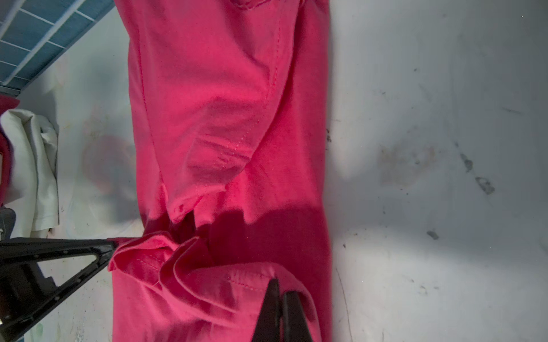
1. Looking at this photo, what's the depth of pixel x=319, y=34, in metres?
0.121 m
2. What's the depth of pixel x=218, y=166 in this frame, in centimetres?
13.4 cm
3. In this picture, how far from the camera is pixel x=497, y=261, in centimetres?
9.3 cm
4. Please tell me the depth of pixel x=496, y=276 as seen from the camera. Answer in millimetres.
93 mm
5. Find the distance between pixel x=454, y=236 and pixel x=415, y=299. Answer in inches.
1.6 in
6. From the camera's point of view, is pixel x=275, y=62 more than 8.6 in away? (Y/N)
N
